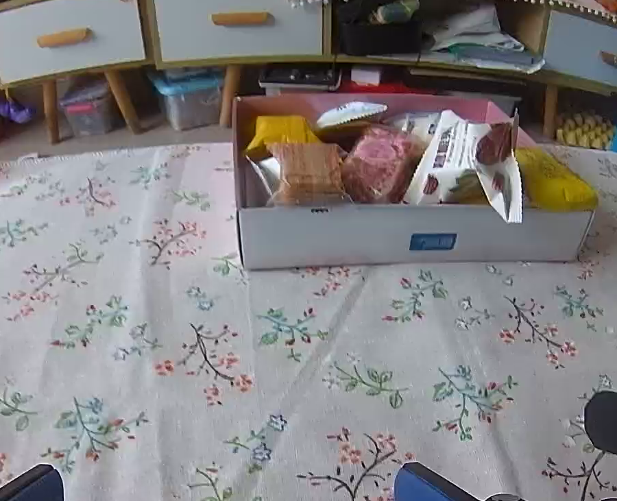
How far does the camera sit from point [458, 246]? Round it. Tell me briefly.
=> Somewhere near 13 in.
How far does the camera sit from point [111, 44]? Round it. Tell me briefly.
=> Somewhere near 41 in.
How far does the camera sit from point [415, 328]? Round it. Tell me briefly.
=> Somewhere near 12 in.
How far does the camera sit from point [611, 199]? Round it. Tell me briefly.
=> Somewhere near 18 in.
How far does the camera sit from point [486, 327]? Round it. Tell me briefly.
=> Somewhere near 12 in.
